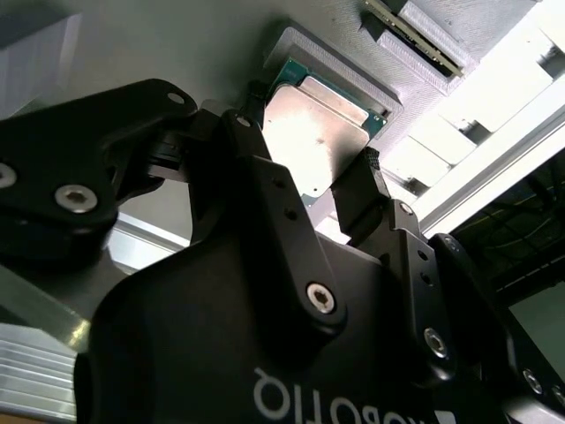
1. Checking: how far is the cpu at (318, 132) from my camera right now? (Unit: mm) A rough figure will do.
147 millimetres
2. Is the camera closer to pixel (252, 377) than to pixel (410, 271)?
Yes
3. What's the distance from my viewpoint to pixel (425, 204)? (Unit: mm) A rough figure will do.
204 millimetres
4. Please report the distance between the lens and pixel (56, 198). (Unit: mm) A rough figure will do.
60 millimetres
5. Depth reading at pixel (332, 17)? (Unit: mm) A rough figure will do.
133 millimetres
6. If you stretched a string from pixel (410, 271) straight to pixel (446, 217), how long would it be? (Unit: mm) A rough figure will do.
132 millimetres
7. Would pixel (446, 217) be more than 100 millimetres from the camera in this shot?
Yes
8. Does pixel (243, 35) sit beyond the 60 millimetres mark from the camera?
Yes
